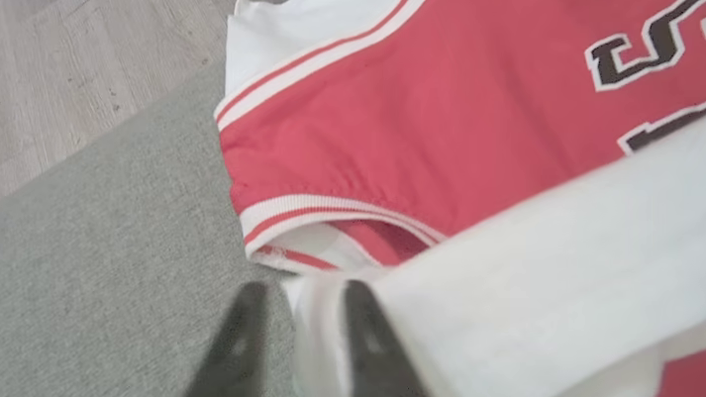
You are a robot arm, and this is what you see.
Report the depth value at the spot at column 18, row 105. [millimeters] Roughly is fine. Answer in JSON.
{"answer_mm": 806}

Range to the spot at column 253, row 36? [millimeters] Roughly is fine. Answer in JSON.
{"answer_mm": 254}

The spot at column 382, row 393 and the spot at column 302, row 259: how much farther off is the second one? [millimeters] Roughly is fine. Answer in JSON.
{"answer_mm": 105}

